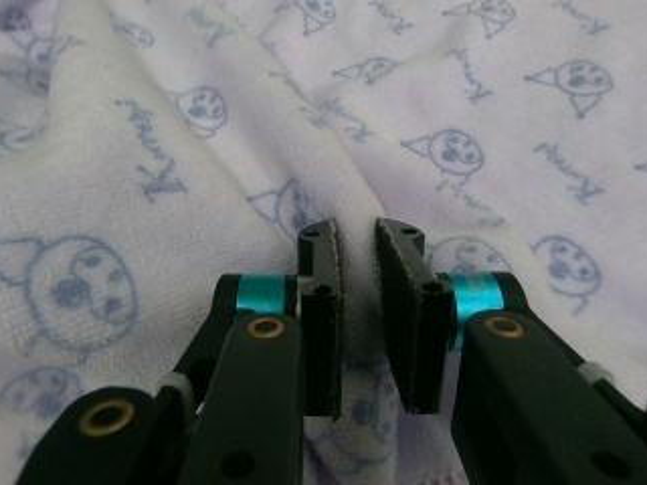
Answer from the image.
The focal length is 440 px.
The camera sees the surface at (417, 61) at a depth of 18.2 centimetres.
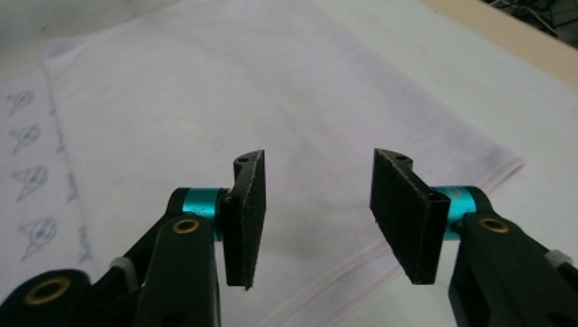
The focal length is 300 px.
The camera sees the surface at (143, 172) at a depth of 23.1 centimetres.
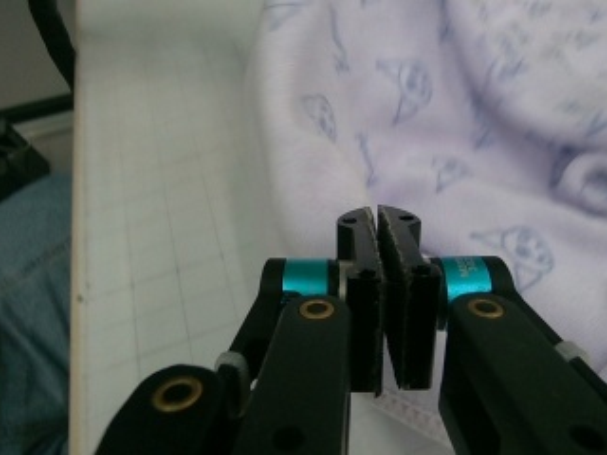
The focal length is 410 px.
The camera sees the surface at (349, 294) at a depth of 7.9 centimetres.
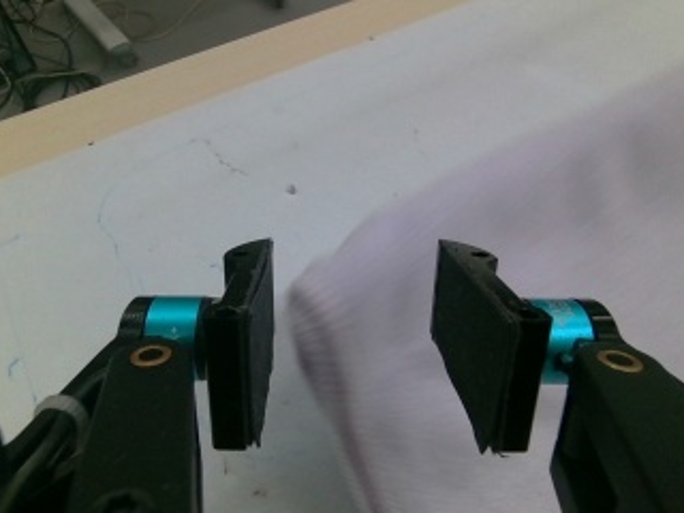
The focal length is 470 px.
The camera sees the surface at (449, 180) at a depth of 25.0 centimetres.
